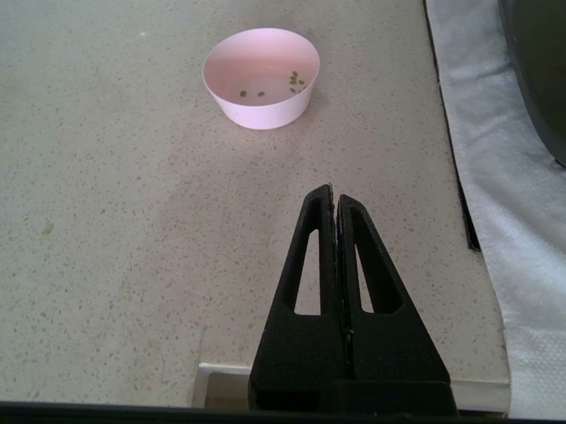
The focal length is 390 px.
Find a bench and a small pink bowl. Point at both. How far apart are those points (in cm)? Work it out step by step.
Bench: pixel (92, 205), depth ≈ 37.6 cm
Small pink bowl: pixel (263, 111), depth ≈ 37.7 cm
Gap in the image plane ≈ 19.2 cm
Depth gap = 37.7 - 37.6 = 0.1 cm
Straight-line distance = sqrt(gap in the image plane^2 + depth gap^2) = sqrt(19.2^2 + 0.1^2) = 19.2 cm
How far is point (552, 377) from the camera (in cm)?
27.9
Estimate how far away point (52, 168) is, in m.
0.402
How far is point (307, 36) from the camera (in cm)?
50.3
